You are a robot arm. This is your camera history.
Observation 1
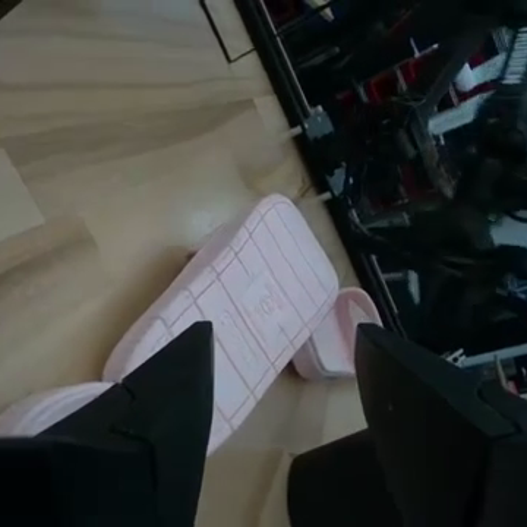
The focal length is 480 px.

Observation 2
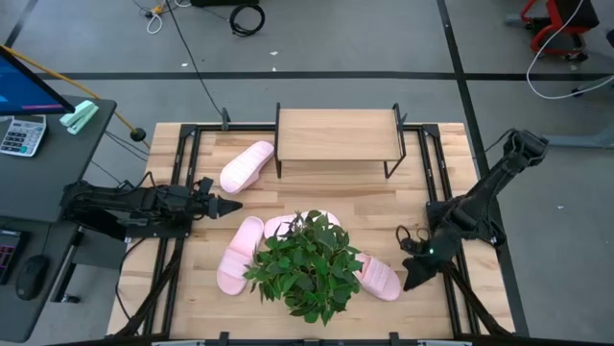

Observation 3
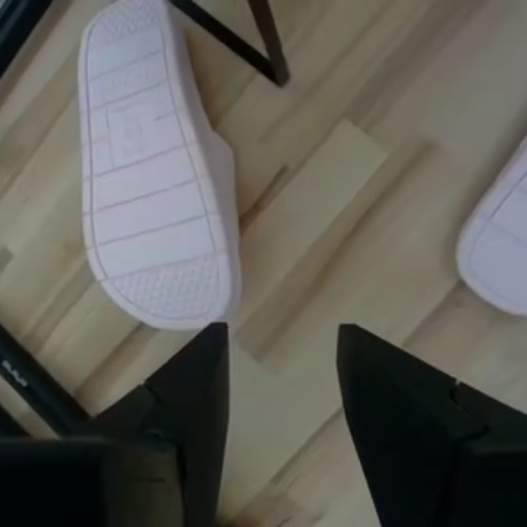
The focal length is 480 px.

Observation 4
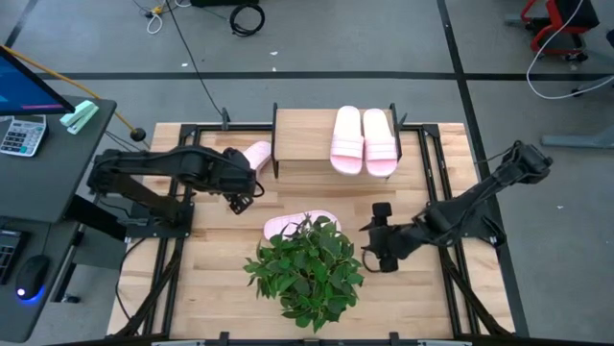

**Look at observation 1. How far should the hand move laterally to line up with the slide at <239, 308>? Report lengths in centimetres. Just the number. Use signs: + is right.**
-1.2

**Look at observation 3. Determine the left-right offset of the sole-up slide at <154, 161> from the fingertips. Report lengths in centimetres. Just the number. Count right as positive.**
-6.7

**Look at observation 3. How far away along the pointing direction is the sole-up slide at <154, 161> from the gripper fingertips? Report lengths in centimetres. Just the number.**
21.3

